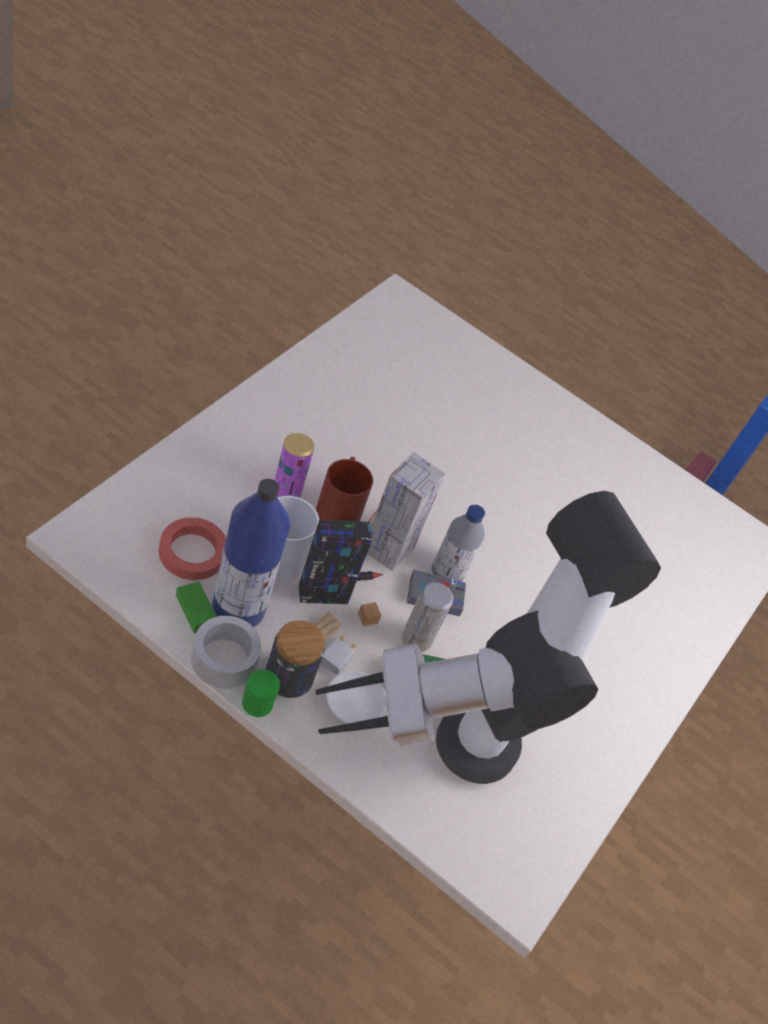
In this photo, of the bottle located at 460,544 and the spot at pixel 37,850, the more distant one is the spot at pixel 37,850.
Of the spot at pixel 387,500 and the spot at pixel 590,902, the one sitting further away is the spot at pixel 590,902.
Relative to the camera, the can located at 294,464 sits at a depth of 1.98 m.
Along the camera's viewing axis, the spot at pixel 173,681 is 2.67 m out.
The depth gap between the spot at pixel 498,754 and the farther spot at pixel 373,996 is 0.54 m.
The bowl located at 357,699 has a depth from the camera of 1.85 m.
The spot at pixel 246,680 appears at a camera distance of 1.82 m.
